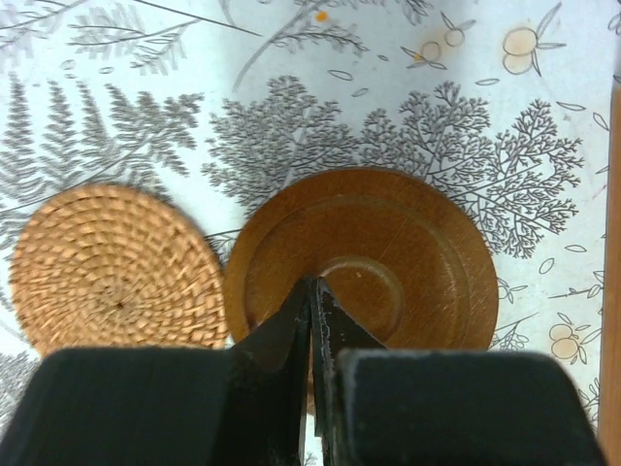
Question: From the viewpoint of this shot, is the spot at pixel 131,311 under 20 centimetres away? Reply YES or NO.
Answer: YES

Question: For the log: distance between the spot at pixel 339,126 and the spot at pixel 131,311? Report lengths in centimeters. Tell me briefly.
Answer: roughly 12.2 centimetres

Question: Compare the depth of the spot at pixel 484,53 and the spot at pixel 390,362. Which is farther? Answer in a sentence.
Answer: It would be the spot at pixel 484,53.

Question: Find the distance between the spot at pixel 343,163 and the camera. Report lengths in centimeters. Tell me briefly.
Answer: 14.9 centimetres, roughly.

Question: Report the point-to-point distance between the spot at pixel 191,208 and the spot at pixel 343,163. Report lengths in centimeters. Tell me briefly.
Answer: About 6.7 centimetres apart.

